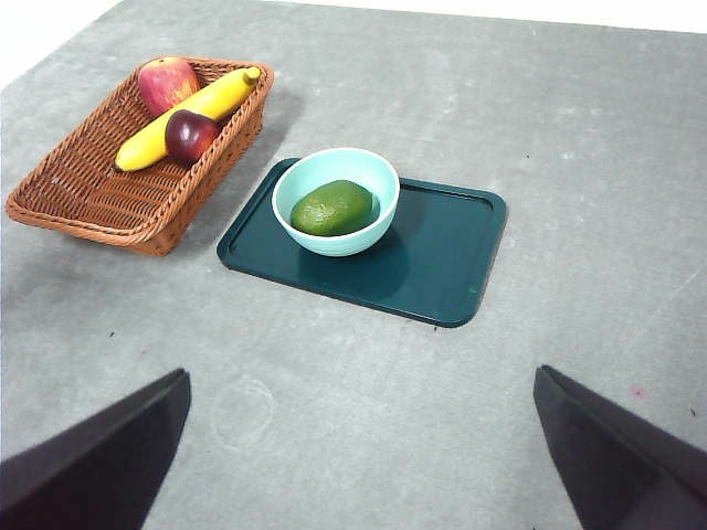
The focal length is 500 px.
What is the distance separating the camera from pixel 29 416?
428mm

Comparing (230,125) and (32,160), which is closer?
(230,125)

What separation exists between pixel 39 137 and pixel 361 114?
450 mm

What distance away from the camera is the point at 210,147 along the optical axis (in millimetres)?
529

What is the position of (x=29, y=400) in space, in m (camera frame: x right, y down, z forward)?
(-0.292, 0.120, 0.438)

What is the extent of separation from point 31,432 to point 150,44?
642 millimetres

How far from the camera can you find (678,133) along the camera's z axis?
1.767 ft

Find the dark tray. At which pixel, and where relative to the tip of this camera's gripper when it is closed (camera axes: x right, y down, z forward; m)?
(442, 255), offset (0.076, -0.037, 0.352)

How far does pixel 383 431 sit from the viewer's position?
0.383 m

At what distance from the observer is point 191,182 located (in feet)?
1.653

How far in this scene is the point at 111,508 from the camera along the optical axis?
9.1 centimetres

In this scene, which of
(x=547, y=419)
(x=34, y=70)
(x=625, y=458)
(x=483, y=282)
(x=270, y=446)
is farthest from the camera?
(x=34, y=70)

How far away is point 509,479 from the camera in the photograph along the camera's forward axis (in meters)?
0.350

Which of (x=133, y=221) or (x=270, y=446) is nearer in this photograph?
(x=270, y=446)

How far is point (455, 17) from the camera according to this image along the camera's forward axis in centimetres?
74.6

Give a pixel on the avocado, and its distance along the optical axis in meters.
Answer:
(333, 208), 0.460 meters

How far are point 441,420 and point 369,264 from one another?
0.164 metres

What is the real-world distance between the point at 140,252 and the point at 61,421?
0.182 meters

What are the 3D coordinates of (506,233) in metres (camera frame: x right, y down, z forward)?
(0.140, -0.029, 0.486)
